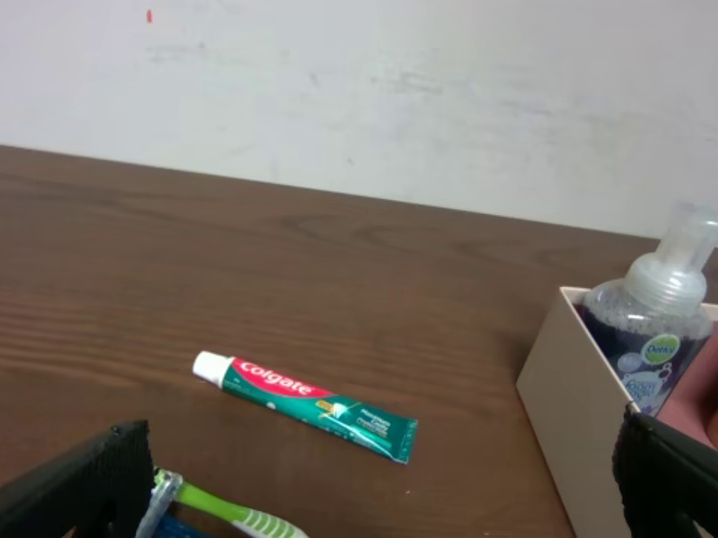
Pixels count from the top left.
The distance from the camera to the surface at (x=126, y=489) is 3 inches.
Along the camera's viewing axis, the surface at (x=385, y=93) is 22 inches out.
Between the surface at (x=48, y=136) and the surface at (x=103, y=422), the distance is 17 inches.
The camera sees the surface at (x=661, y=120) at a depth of 22 inches.
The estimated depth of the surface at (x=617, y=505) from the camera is 9 inches.
